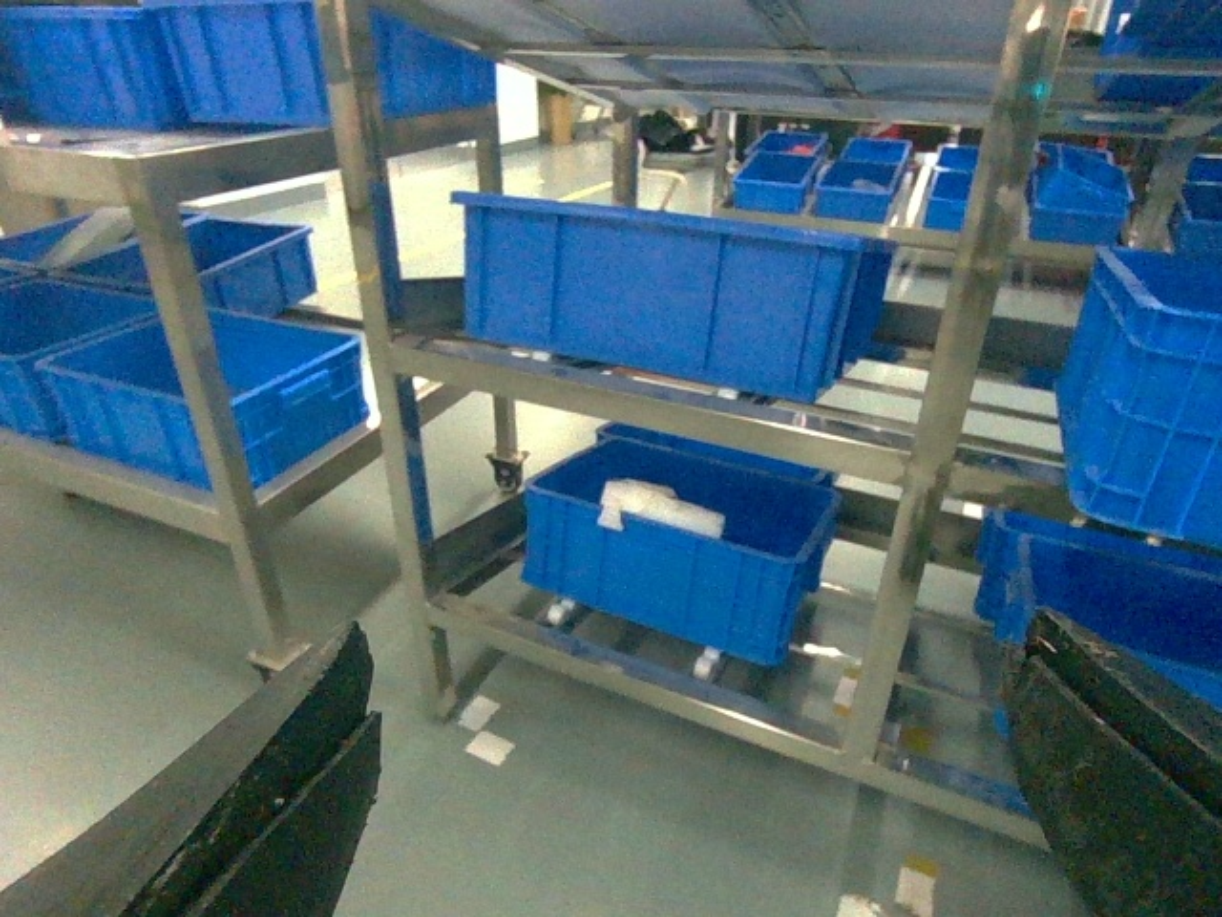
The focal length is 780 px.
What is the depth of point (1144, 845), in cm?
7.6
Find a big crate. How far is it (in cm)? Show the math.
Pixel: (732, 304)
Opposite edges: (653, 369), (675, 214)
Size in pixels = sqrt((675 - 653)^2 + (369 - 214)^2) = 157 px
Actual size: about 16.8 cm
Depth = focal length * actual size / size in pixels = 780 * 16.8 / 157 = 83.5 cm
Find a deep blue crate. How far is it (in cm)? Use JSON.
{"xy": [728, 593], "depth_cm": 106.2}
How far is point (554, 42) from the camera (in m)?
0.98
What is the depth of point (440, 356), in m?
0.93
